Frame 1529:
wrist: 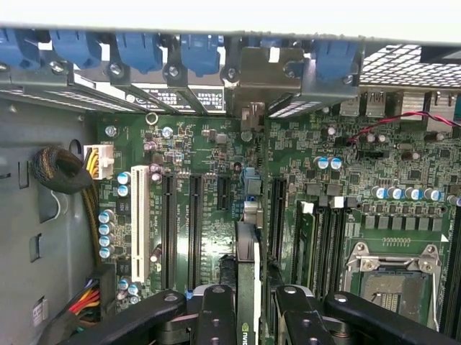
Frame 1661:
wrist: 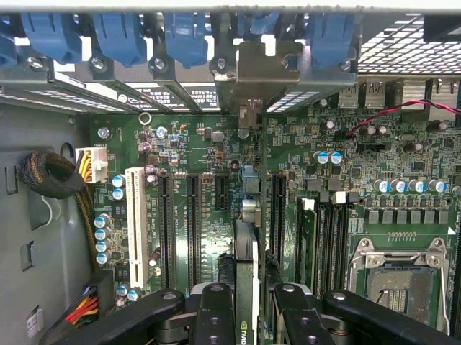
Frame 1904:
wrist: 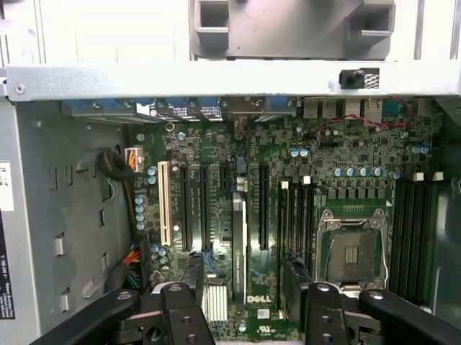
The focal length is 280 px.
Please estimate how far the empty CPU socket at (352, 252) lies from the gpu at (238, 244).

0.150 m

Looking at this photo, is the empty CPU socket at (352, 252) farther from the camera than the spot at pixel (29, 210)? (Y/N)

Y

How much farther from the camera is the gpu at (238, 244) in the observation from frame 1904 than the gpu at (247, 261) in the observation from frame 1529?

0.092 m

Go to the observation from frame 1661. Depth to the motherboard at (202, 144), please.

0.204 m

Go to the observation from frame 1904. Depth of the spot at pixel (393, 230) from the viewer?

0.302 m

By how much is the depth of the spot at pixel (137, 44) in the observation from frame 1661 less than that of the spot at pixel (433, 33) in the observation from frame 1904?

0.215 m

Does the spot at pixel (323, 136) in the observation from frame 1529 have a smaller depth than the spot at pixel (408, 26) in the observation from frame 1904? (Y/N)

Y

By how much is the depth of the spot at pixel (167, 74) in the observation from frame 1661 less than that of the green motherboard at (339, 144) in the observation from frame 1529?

0.113 m

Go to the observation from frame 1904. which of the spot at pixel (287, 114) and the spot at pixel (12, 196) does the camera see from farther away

the spot at pixel (287, 114)

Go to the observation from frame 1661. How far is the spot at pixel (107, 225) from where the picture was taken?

0.207 m

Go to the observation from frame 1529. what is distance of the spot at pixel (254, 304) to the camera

0.134 m

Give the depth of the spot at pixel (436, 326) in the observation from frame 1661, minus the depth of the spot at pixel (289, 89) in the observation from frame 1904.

0.082 m

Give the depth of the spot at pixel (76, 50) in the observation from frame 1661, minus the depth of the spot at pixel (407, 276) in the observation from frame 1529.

-0.137 m

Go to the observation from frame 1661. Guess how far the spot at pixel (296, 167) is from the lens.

0.206 m

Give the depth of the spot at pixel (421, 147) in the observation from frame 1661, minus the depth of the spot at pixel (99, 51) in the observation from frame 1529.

0.106 m

